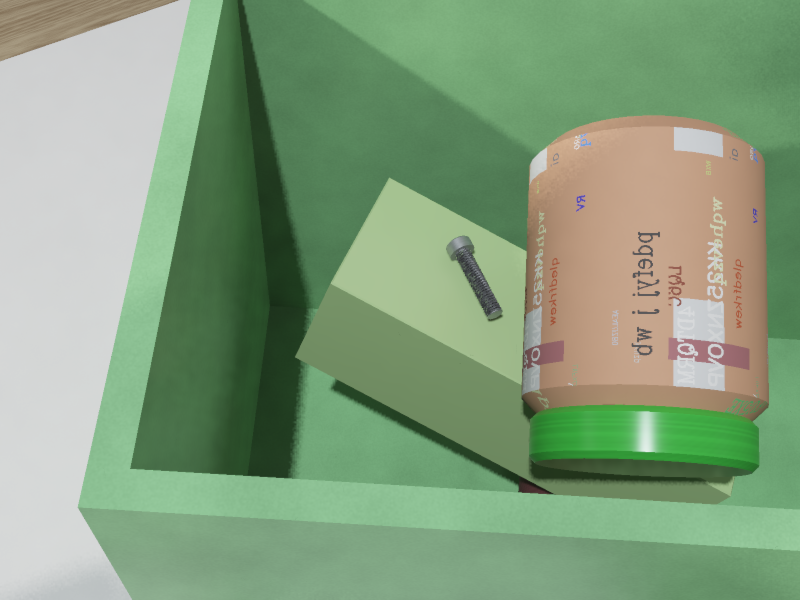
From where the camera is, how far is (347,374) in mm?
389

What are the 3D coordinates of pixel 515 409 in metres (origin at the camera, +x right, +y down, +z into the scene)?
(0.041, 0.039, 0.363)

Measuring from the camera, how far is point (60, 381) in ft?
1.613

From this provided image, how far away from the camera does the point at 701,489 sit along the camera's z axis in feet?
1.170

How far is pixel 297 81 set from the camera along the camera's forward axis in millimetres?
382

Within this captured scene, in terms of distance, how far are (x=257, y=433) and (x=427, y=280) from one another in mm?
159

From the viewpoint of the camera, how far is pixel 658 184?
294 millimetres

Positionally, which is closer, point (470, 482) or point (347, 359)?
point (347, 359)

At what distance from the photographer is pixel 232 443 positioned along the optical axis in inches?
16.14

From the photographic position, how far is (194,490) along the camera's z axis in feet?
0.771

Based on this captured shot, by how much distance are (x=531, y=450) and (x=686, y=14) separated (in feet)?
0.517

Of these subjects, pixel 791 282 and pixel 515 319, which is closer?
pixel 515 319

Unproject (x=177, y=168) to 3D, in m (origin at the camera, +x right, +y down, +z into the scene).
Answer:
(-0.062, -0.037, 0.285)

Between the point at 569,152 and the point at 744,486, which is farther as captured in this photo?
the point at 744,486

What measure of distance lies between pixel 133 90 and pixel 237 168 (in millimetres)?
249

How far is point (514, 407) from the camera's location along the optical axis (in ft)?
1.188

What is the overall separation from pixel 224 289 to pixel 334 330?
4.2cm
